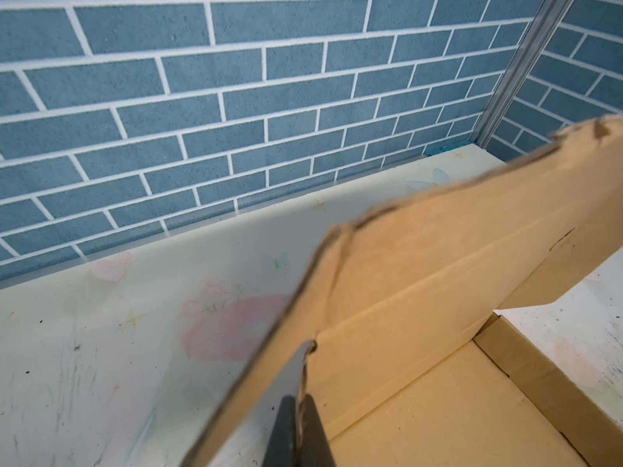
The spot at 186,305 has a depth from the camera of 328 mm.
The distance from the camera to the spot at 168,318 is 314 mm.
As the crow flies, the spot at 168,318 to the spot at 212,64 is 298 mm.
The depth of the spot at 239,290 is 350 mm.
The estimated distance from the spot at 157,402 to the spot at 239,290 is 147 mm.
The 3D distance between the spot at 14,120 and the spot at 103,174 comes to 89 mm.
In this image, the depth of the spot at 14,120 is roughly 263 mm.
